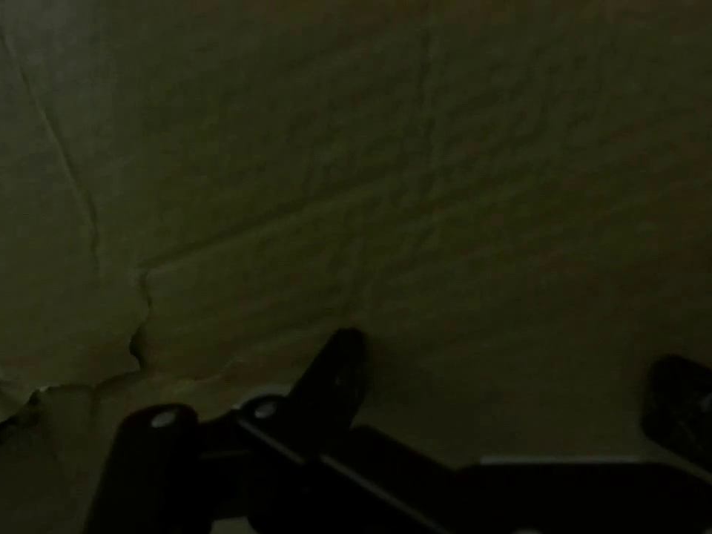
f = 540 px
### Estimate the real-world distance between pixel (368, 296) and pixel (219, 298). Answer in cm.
4.4

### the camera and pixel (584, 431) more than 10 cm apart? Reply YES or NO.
YES

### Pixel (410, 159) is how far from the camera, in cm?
13.7

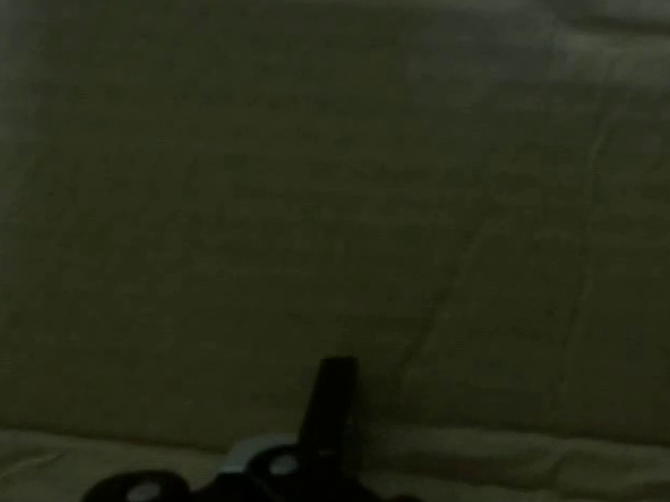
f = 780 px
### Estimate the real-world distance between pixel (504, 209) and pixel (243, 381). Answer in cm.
6.6

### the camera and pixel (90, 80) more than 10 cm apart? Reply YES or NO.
YES

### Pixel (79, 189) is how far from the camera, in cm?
16.9

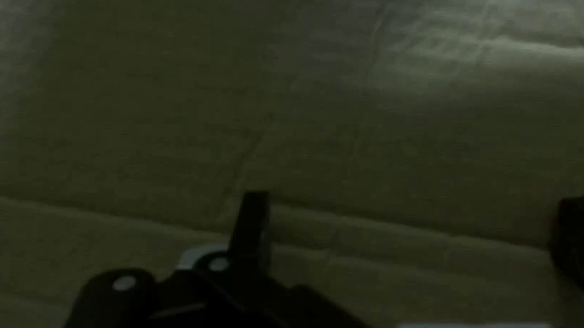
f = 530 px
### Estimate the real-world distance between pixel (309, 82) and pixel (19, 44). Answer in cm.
9.1

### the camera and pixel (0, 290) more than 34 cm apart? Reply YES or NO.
NO

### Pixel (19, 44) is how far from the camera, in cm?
16.6

